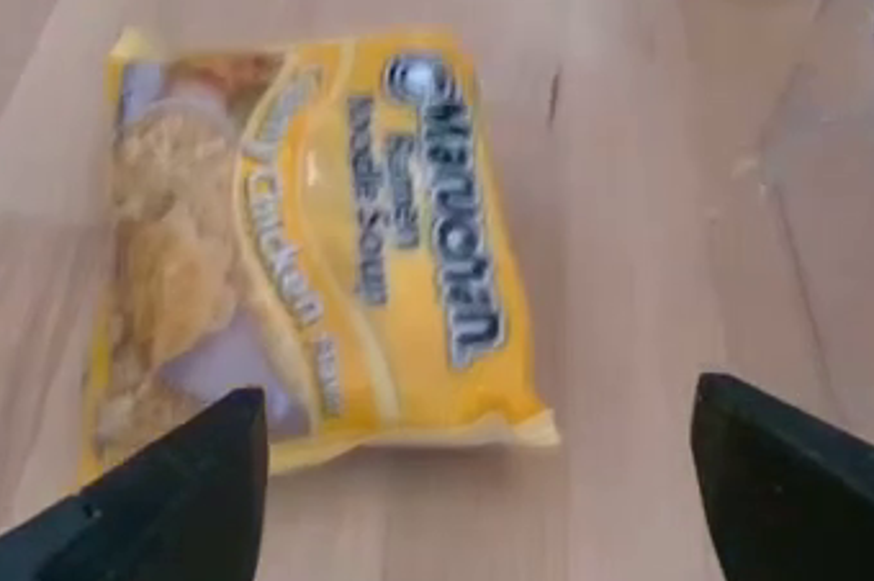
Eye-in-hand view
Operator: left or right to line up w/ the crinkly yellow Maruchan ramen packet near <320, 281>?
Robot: My answer: left.
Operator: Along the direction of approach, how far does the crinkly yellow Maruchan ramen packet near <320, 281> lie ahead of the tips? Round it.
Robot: Approx. 9 cm.
